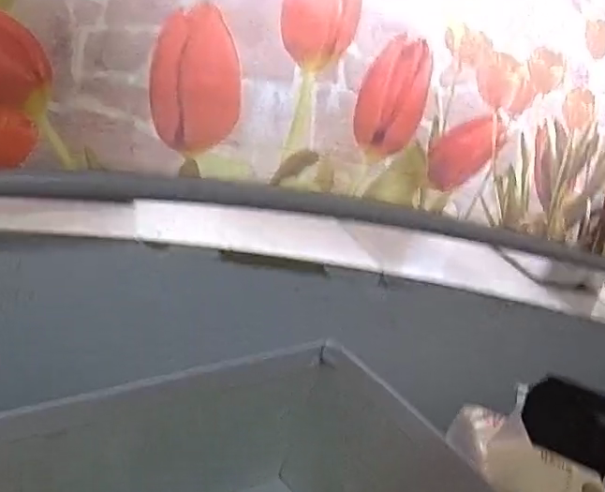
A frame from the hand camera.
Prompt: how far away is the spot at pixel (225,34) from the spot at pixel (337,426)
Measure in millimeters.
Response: About 255 mm

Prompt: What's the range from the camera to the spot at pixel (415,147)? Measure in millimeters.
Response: About 441 mm

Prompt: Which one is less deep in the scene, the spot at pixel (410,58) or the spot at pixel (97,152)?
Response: The spot at pixel (97,152)

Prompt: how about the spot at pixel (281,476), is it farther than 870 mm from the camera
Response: Nope

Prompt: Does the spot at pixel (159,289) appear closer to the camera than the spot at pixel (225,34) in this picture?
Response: Nope

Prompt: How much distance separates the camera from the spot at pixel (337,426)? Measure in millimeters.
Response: About 351 mm

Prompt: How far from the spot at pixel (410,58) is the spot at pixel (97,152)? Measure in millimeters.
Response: About 230 mm

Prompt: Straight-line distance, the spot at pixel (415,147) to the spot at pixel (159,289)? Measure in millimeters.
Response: About 225 mm

